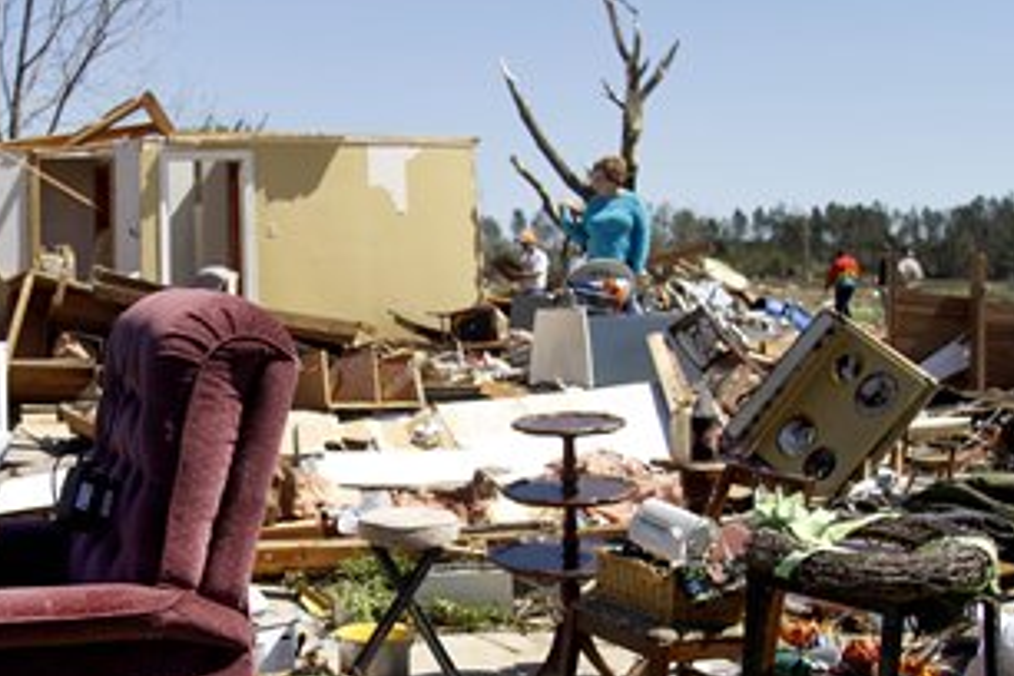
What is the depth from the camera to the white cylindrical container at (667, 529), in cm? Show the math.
Opposite edges: (630, 518), (711, 550)
Real span parallel to the image plane ≈ 26.2 cm
Apparent span = √((711 - 630)² + (550 - 518)²) = 87 px
Focal length ≈ 1570 px
Depth = focal length × real span / apparent span = 1570 × 26.2 / 87 = 472.8 cm
